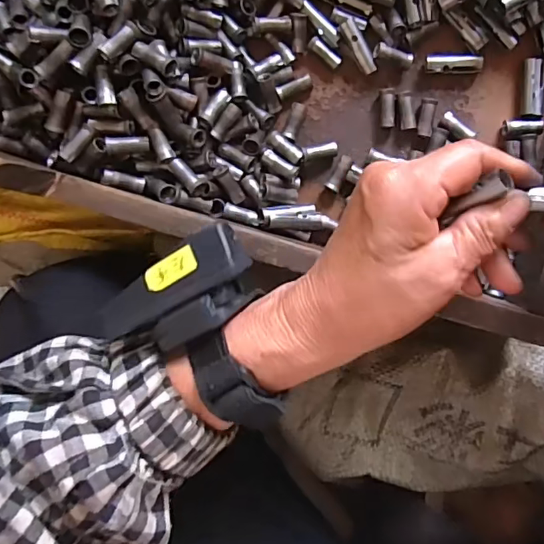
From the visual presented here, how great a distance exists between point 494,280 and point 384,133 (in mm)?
131

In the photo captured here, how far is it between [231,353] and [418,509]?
508 mm

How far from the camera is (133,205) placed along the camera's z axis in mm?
299

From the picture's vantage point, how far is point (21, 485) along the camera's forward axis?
0.253 m

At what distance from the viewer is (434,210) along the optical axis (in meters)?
0.201

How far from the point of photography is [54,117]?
0.999 ft

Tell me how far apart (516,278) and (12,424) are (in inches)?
9.69

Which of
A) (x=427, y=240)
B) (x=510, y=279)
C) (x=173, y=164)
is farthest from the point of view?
(x=173, y=164)

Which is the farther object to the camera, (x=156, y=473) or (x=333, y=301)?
(x=156, y=473)

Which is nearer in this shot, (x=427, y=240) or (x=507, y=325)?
(x=427, y=240)

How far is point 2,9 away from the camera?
0.305 metres

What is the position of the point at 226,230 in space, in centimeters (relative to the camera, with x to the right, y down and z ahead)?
(-2.1, -2.1, 24.4)

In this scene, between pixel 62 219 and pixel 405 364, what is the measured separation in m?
0.259

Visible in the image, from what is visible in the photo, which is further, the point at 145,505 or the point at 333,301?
the point at 145,505

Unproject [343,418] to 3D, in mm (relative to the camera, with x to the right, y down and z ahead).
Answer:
(49, 94, 338)

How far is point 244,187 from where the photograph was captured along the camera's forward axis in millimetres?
325

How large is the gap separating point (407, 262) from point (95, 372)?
6.21 inches

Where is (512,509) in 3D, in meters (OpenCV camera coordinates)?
(0.353, 0.342, 0.740)

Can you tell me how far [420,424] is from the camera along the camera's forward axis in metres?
0.340

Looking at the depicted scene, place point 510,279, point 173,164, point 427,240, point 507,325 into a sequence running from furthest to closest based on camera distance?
point 173,164 → point 507,325 → point 510,279 → point 427,240

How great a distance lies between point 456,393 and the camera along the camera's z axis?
33.0 centimetres

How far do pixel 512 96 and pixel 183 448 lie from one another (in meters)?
0.286

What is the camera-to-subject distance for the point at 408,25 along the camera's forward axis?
0.973 ft
